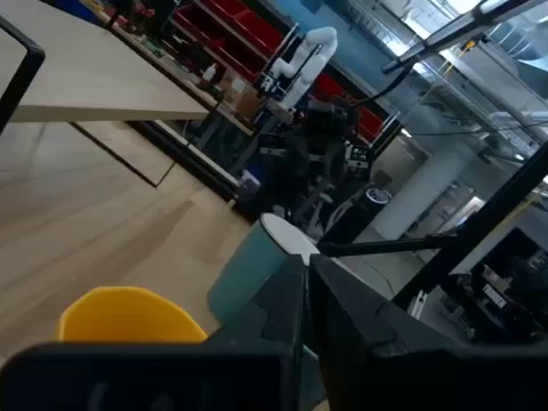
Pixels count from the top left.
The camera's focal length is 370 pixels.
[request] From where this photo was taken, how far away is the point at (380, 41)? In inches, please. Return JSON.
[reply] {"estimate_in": 179.2}
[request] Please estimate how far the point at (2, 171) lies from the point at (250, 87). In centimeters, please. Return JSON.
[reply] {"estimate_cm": 265.3}
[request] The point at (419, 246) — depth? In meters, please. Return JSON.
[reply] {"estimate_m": 0.731}
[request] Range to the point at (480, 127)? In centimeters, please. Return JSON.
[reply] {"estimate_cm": 448.0}
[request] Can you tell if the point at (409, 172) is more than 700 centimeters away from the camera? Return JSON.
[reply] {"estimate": false}
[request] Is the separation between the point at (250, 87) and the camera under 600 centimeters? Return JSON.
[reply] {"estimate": true}
